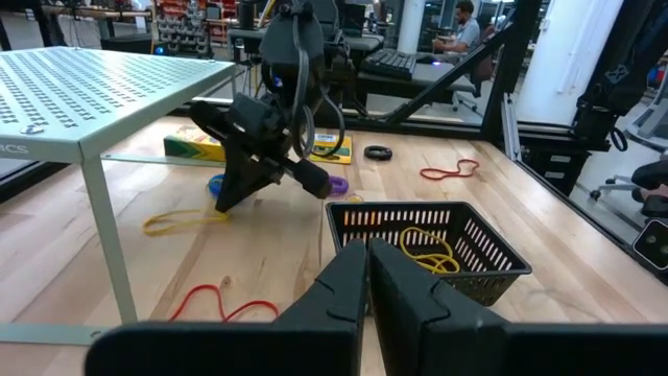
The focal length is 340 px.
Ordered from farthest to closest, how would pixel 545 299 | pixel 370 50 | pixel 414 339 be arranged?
1. pixel 370 50
2. pixel 545 299
3. pixel 414 339

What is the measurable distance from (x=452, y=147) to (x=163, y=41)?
4.537m

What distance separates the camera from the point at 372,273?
9.6cm

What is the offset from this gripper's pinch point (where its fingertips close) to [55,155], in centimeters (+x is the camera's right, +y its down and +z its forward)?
(-15.4, -3.8, 6.2)

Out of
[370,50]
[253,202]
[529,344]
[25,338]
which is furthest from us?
[370,50]

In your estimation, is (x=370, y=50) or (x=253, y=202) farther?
(x=370, y=50)

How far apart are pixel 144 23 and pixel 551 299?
5.336m

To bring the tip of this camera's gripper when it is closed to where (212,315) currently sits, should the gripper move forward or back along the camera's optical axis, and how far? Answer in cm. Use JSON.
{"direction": "forward", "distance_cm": 16.1}

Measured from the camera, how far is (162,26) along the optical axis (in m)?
4.066

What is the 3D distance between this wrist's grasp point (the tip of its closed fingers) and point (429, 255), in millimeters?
263

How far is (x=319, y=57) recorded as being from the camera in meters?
0.340

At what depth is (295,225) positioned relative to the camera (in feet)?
1.309

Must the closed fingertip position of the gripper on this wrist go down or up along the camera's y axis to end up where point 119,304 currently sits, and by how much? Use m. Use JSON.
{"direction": "down", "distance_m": 0.056}

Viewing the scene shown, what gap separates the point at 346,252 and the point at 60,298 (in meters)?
0.298

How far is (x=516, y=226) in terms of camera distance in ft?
1.449

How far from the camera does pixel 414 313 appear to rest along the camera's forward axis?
0.065 m

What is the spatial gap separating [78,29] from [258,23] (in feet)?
14.507

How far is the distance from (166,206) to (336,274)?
391 millimetres

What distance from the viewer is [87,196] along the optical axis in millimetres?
408

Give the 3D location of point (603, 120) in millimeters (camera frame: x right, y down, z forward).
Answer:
(604, -160, 757)

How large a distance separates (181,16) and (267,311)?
183.42 inches

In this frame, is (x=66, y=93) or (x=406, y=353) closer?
(x=406, y=353)

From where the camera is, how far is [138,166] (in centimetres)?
49.8

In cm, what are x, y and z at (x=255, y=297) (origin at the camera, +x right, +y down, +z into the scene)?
(-7.1, 9.2, 29.2)

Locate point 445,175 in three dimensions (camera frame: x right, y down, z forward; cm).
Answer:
(18.1, -2.6, 56.7)

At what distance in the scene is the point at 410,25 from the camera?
9.989 feet

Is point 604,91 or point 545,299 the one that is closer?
point 545,299
